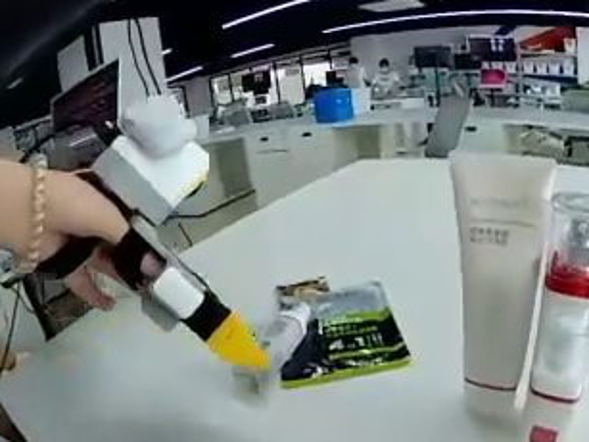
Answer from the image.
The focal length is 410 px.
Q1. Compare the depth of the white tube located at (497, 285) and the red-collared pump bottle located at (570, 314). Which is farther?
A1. white tube

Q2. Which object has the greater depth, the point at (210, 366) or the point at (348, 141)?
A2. point at (348, 141)

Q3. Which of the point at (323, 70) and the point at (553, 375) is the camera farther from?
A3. point at (323, 70)

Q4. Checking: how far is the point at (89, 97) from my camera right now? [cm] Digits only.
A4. 65.5

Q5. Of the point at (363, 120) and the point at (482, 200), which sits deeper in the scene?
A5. point at (363, 120)

